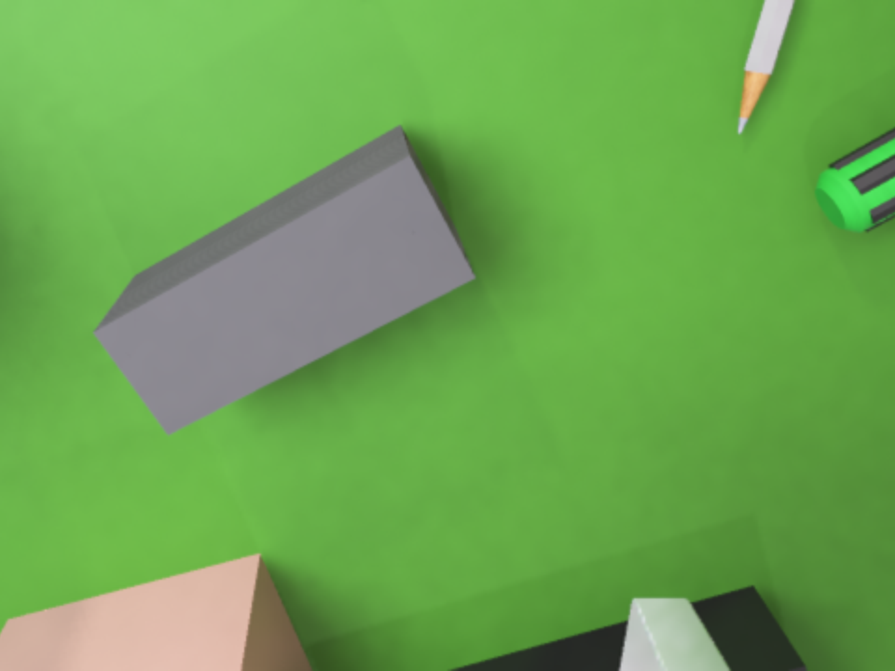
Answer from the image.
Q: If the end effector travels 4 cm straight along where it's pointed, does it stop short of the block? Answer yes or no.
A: Yes
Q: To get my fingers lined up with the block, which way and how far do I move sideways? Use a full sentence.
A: The side offset from the fingertips to the block works out to 0.8 cm to the left.
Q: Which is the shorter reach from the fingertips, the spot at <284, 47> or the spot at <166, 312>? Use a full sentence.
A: Between the spot at <284, 47> and the spot at <166, 312>, the closer to the fingers is the spot at <166, 312>.
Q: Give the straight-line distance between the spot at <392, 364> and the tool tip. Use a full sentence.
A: Measured at the fingertips, my distance to the spot at <392, 364> is 13.8 cm.
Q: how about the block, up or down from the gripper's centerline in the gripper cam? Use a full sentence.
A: In the wrist camera frame, the gripper points at the block by going up.
